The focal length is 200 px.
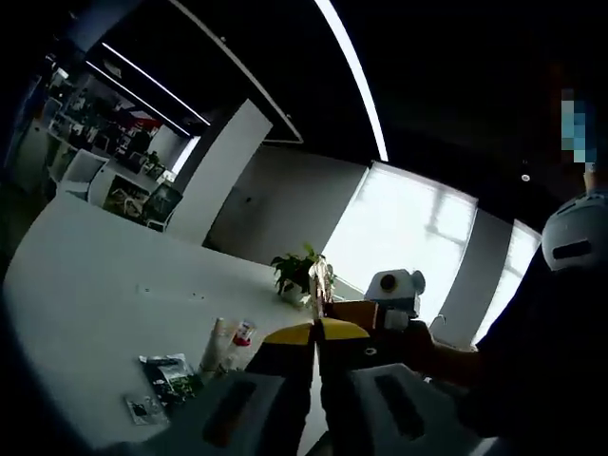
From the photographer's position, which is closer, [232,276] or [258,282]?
[232,276]

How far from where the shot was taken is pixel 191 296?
23.14 inches

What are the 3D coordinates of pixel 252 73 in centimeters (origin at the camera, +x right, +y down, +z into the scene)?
(-75.2, -209.4, 205.2)

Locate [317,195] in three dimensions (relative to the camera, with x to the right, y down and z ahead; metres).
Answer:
(0.158, -0.508, 3.095)

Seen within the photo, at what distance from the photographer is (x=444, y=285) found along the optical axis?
1.930 metres

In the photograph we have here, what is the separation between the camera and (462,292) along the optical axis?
1760 mm

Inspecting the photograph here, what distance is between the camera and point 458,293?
1.782 m

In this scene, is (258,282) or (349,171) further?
(349,171)

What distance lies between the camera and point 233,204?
3783 mm

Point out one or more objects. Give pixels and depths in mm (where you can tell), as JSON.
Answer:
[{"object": "leafy green potted plant", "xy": [293, 271], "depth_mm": 1133}, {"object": "long white bench", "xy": [85, 275]}]

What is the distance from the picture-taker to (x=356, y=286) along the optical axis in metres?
2.450

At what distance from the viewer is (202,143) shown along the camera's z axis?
262.6 centimetres

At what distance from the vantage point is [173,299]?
499mm

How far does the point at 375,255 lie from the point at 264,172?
101.09 inches

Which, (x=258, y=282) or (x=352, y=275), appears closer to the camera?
(x=258, y=282)

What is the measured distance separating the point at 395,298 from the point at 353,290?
233.6 cm

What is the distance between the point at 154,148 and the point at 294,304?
20.095ft

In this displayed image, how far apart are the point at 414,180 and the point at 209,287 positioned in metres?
2.780
